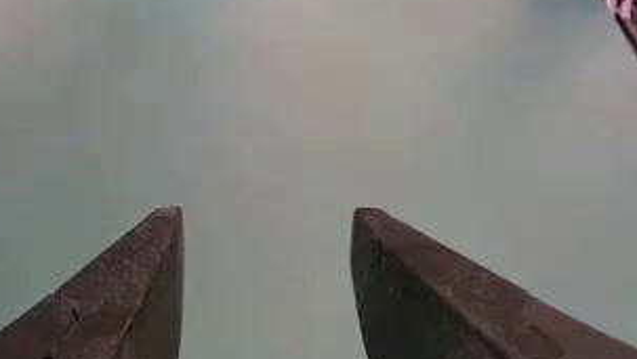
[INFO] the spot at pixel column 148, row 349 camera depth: 7.5 centimetres.
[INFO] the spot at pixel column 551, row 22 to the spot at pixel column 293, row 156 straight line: 27.5 centimetres.
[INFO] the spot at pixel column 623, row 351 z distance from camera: 6.9 centimetres.
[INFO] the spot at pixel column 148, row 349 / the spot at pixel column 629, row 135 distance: 44.3 centimetres.
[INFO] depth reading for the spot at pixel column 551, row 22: 54.8 centimetres.
